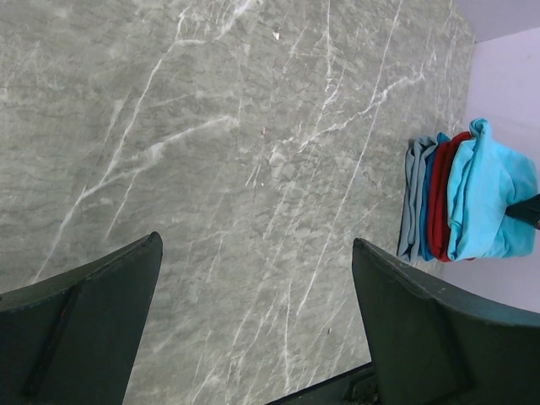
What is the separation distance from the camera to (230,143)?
32.2cm

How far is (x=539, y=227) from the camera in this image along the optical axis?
50.5 centimetres

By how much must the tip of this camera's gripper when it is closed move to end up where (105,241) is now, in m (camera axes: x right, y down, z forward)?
(-0.119, 0.011, 0.102)

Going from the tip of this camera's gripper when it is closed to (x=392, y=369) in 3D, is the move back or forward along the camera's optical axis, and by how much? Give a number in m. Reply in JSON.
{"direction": "back", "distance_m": 0.049}

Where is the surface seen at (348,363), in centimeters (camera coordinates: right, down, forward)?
(12.2, 24.4, 50.5)

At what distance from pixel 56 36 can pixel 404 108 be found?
0.504m

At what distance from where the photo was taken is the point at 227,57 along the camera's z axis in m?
0.310

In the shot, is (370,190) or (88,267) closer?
(88,267)

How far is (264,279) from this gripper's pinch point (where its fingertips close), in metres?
0.229

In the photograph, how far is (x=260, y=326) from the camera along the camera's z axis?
37.1 cm

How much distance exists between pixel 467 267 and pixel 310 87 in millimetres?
609

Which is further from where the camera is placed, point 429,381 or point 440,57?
point 440,57

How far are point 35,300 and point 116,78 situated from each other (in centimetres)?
21.6

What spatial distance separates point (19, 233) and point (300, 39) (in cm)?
32.9

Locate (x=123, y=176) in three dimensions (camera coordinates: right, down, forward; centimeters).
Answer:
(-11.3, -2.2, 25.7)

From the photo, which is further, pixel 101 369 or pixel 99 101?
pixel 99 101

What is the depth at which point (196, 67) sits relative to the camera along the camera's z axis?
0.290 m

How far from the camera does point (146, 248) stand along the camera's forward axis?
0.131 metres

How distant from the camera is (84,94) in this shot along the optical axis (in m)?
0.233

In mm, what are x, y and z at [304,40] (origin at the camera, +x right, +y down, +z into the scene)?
(41, -189, 378)

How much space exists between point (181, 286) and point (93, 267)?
20.4 centimetres

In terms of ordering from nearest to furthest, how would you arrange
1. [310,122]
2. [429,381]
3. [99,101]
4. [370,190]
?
1. [429,381]
2. [99,101]
3. [310,122]
4. [370,190]

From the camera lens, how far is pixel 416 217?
562 mm

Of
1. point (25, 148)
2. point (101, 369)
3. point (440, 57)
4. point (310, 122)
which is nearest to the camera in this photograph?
point (101, 369)

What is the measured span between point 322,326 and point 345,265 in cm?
9.0

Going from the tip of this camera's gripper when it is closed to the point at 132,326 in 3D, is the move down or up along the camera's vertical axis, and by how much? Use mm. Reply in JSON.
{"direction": "down", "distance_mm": 27}

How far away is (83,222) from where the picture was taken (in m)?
0.240
